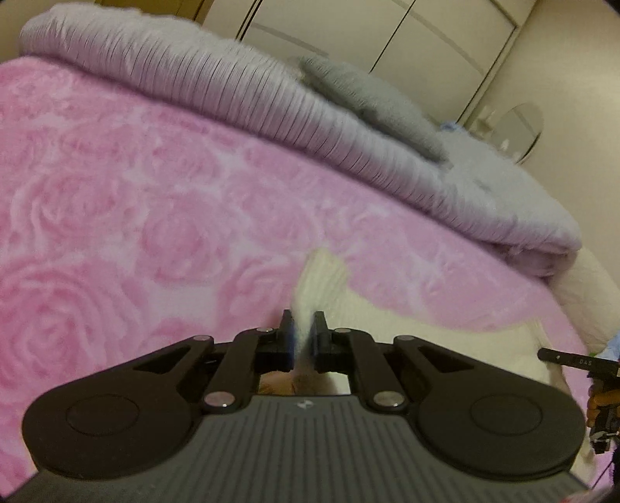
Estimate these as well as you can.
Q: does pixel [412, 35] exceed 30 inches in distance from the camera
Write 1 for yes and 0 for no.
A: 1
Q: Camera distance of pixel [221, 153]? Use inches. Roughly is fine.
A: The camera is 16 inches from pixel [221, 153].
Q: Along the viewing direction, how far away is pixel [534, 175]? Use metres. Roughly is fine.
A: Close to 1.33 metres.
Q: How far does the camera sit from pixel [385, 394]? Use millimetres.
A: Close to 62 millimetres.
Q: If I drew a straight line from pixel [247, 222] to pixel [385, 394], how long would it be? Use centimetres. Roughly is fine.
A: Approximately 27 centimetres.
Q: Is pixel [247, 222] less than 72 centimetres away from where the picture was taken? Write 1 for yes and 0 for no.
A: 1
